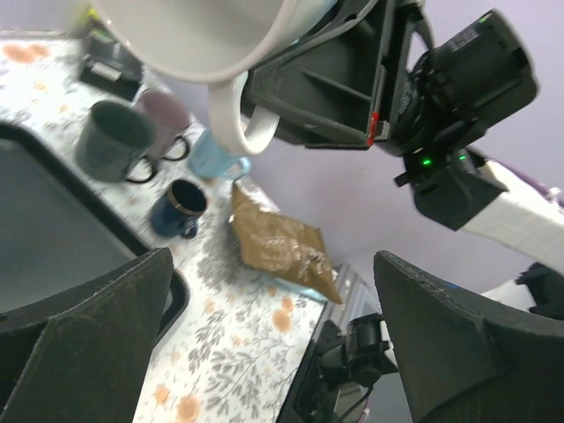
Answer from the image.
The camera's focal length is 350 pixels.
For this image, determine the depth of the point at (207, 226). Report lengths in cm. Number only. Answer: 60.4
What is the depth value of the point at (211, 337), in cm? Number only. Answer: 49.0
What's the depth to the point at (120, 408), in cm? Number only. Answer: 10.1
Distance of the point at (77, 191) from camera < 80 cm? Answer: Yep
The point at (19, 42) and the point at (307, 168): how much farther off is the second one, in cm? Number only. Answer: 20.2
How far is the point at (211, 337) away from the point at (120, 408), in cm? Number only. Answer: 40.8
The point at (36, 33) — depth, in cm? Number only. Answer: 59.8
